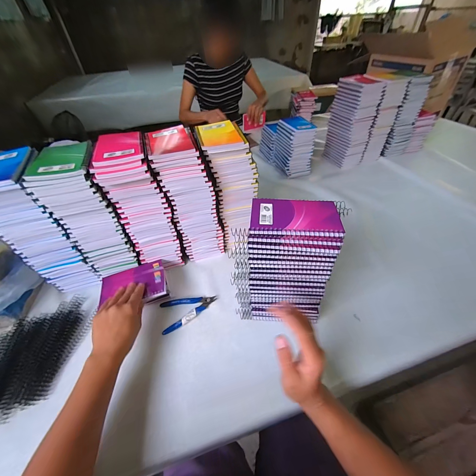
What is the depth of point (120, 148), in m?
0.414
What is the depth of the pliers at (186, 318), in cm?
47.7
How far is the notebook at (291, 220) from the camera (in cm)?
33.7
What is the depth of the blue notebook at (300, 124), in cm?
80.1
